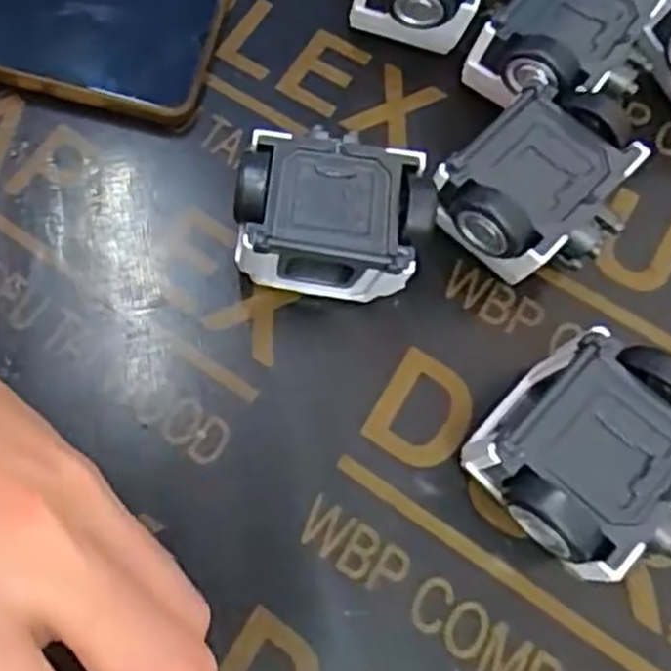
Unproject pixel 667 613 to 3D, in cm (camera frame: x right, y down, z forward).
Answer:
(9.2, 7.8, 27.5)

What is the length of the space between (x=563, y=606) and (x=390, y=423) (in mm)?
70

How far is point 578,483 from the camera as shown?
0.236m

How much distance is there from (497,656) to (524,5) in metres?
0.212

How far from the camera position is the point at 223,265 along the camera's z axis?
0.275 m

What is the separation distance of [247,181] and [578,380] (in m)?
0.111

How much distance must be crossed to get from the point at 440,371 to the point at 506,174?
7.0cm

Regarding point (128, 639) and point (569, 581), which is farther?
point (569, 581)

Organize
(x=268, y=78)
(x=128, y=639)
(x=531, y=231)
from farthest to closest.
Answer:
(x=268, y=78)
(x=531, y=231)
(x=128, y=639)

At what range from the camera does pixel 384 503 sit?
26.6 cm

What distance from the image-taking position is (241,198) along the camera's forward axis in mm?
239

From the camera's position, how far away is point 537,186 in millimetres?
260

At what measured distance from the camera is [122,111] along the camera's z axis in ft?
0.909

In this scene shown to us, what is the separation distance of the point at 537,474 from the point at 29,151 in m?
0.202

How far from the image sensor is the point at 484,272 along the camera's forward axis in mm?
291

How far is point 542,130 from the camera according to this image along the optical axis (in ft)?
0.877

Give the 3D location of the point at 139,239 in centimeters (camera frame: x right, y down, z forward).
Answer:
(-7.3, -3.6, 27.0)

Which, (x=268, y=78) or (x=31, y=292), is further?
(x=268, y=78)

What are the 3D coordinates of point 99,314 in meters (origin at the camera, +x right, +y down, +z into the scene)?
(-0.084, -0.008, 0.261)

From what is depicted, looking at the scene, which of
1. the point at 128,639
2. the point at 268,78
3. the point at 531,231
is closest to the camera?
the point at 128,639

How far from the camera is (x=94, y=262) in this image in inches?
10.45
